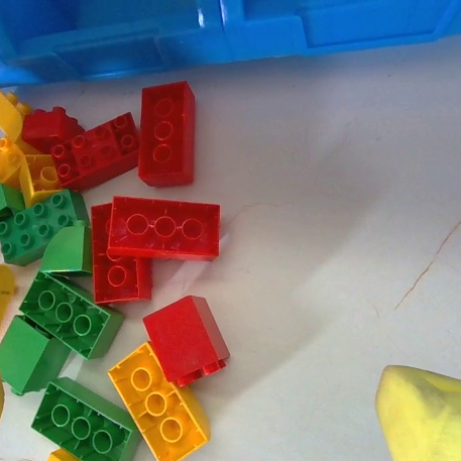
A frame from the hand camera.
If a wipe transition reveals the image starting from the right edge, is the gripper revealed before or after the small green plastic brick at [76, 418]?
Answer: Before.
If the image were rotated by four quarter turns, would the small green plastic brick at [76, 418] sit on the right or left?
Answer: Left.
